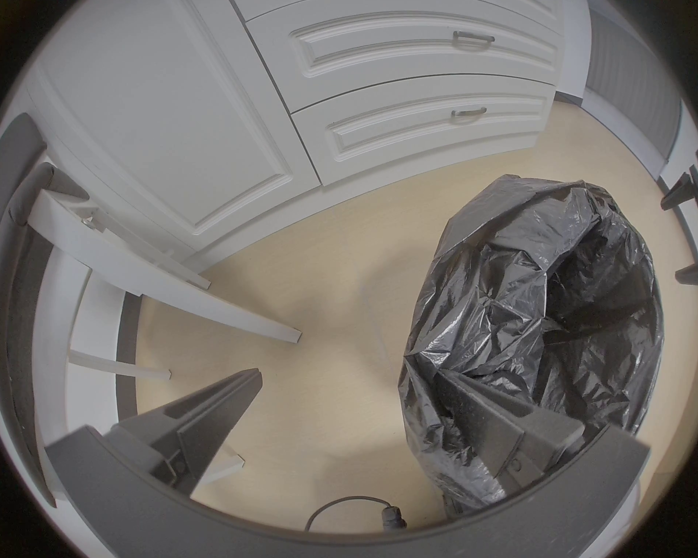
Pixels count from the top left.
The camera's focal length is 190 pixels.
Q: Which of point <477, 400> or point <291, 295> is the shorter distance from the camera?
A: point <477, 400>
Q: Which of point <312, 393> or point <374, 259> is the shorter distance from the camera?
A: point <312, 393>
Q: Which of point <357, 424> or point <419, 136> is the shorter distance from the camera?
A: point <357, 424>
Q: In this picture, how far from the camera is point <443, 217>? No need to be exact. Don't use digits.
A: forty-one centimetres
